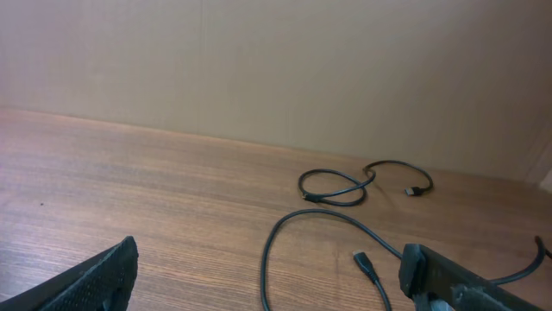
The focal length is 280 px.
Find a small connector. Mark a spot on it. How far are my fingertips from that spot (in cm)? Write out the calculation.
Where the fingertips would meet: pixel (272, 257), depth: about 9.5 cm
Small connector: pixel (363, 262), depth: about 33.9 cm
Ahead = object depth - fingertip depth = 33.9 - 9.5 = 24.4 cm
Right of the fingertips: about 11.0 cm
Down from the fingertips: about 9.6 cm
Straight-line distance = sqrt(ahead^2 + right^2 + down^2) = sqrt(24.4^2 + 11.0^2 + 9.6^2) = 28.4 cm
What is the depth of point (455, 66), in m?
0.53
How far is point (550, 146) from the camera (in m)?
0.58
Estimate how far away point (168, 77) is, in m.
0.60
